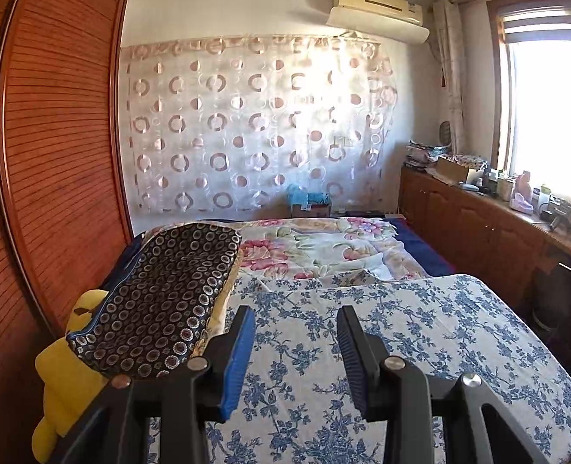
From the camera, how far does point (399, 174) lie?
2.133 meters

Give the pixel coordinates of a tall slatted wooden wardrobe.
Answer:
[54,153]

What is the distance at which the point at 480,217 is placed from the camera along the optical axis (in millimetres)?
1266

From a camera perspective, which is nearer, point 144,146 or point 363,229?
point 363,229

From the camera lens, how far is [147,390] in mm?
63

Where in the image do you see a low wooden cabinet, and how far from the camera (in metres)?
[483, 235], 1.244 metres

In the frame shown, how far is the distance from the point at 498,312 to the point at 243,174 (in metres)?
1.863

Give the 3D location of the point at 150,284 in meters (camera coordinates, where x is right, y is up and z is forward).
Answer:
(-0.204, -0.076, 0.355)

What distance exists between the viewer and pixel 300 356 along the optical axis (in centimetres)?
33.7

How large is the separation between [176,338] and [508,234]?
1.545 metres

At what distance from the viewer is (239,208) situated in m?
2.072

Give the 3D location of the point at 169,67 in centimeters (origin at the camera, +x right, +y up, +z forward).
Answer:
(-88.0, 124.0, 156.4)

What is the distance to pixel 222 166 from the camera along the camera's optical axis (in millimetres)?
1932

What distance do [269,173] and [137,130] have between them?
1.126 meters

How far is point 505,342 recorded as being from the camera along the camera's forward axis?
31.3cm

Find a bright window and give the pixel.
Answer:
(570, 123)

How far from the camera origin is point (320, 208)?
6.386 feet

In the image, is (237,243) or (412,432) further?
(237,243)

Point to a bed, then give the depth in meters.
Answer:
(449, 346), 0.335 meters

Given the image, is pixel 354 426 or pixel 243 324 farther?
pixel 354 426

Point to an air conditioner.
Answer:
(375, 10)

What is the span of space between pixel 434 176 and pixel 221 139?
5.290 ft
